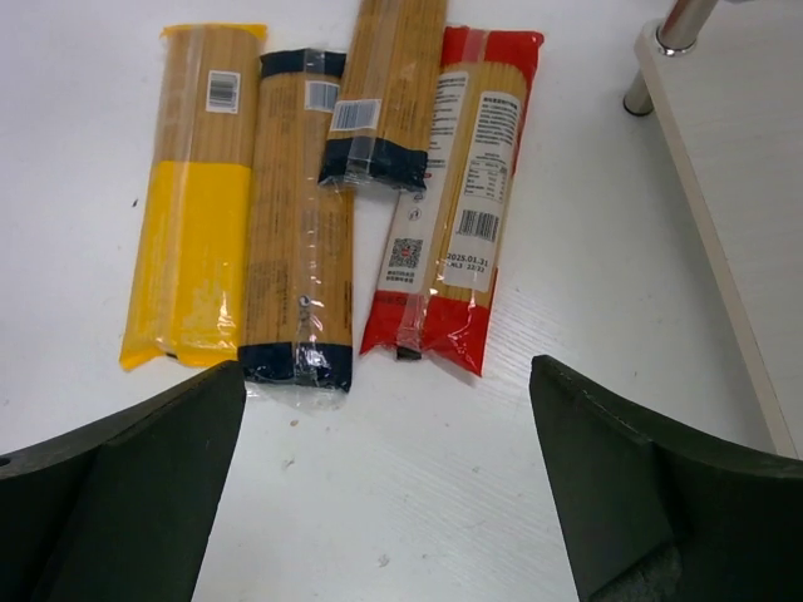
Suppose a caption reads 'the white base strip located at (728, 251) appears on the right side of the red pack located at (458, 188)'. Is the caption in error?
Answer: No
If the robot clears objects from left to right in the image, which does it pick first, the red pack located at (458, 188) or the white base strip located at (728, 251)?
Answer: The red pack
